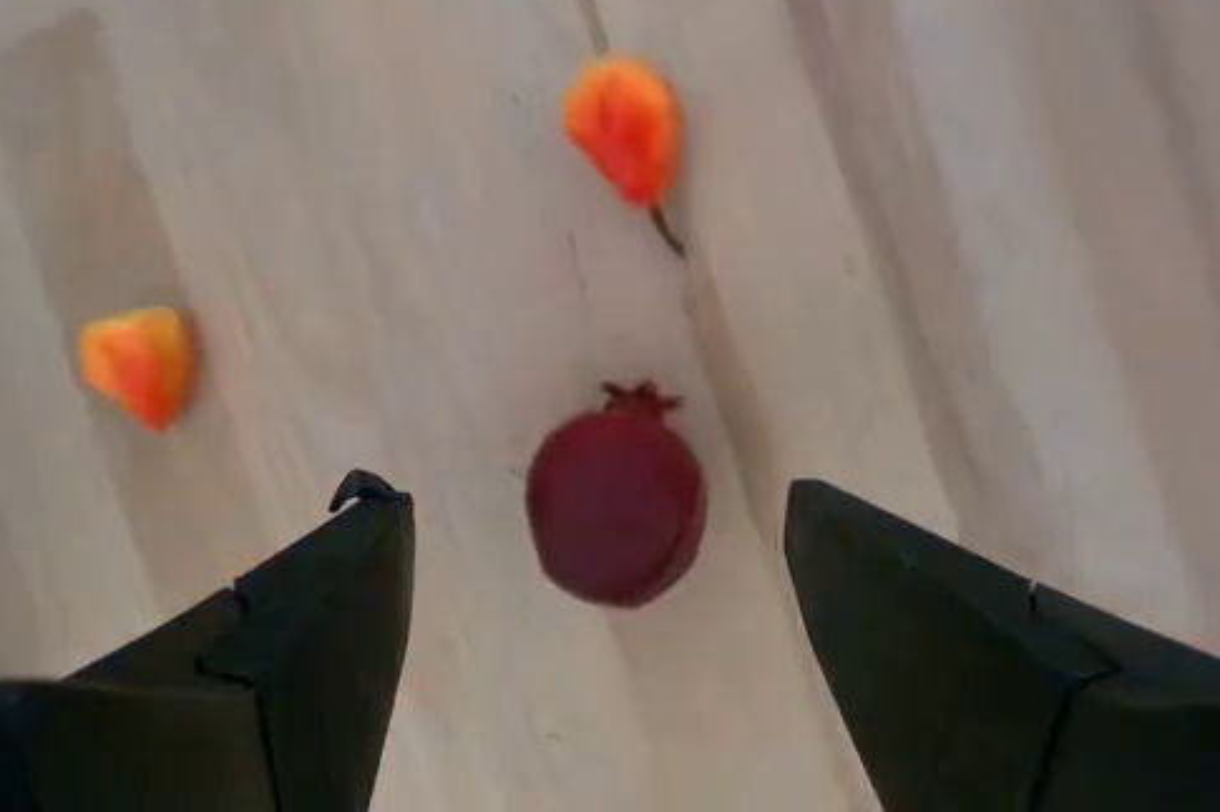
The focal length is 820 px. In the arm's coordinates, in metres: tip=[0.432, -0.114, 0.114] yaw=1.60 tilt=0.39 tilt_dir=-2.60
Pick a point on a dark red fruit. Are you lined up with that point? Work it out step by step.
Dark red fruit: pixel (615, 504)
Going straight down, the gripper lands at: (634, 449)
Error right in the picture: about -0.004 m
Error up in the picture: about -0.012 m
Picture right, in the arm's axes = (cos(yaw), sin(yaw)) = (cos(1.60), sin(1.60)) = (-0.029, 1.000)
Picture up, in the arm's axes = (-sin(yaw), cos(yaw)) = (-1.000, -0.029)
Move = error right * picture right + error up * picture up = -0.004 * (-0.029, 1.000) + (-0.012) * (-1.000, -0.029) = (0.012, -0.004) m
Target = tip + move = (0.432, -0.114) + (0.012, -0.004) = (0.444, -0.118) m
Length of the move = sqrt(0.012^2 + (-0.004)^2) = 0.013 m
Lined up (within 0.02 m)? 0.013 < 0.02, so yes
